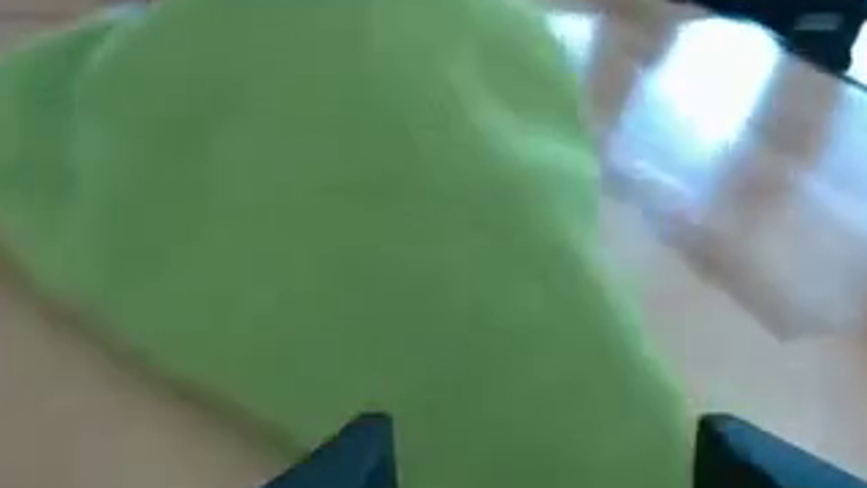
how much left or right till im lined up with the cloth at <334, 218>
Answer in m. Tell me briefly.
0.036 m to the left to line up with the cloth at <334, 218>.
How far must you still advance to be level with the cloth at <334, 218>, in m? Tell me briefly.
0.058 m in the pointing direction.
